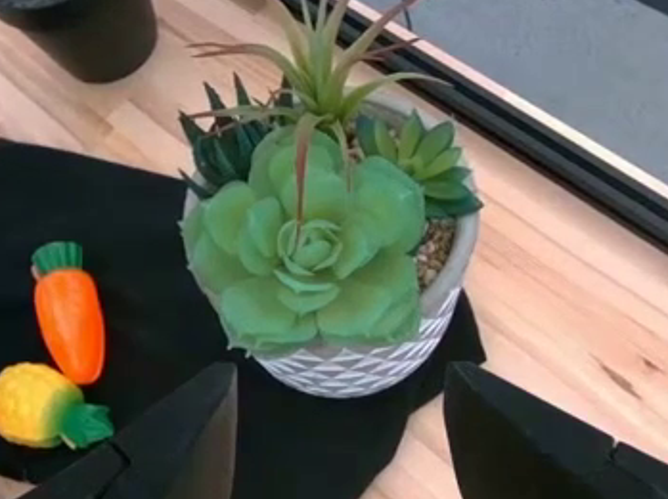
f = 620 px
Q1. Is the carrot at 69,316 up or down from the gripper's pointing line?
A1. down

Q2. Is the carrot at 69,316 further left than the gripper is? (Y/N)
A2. Y

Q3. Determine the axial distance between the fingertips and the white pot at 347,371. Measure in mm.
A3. 173

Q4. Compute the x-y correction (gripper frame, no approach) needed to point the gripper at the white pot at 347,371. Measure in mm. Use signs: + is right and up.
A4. [16, -91]

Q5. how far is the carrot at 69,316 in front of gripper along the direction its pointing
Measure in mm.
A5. 255

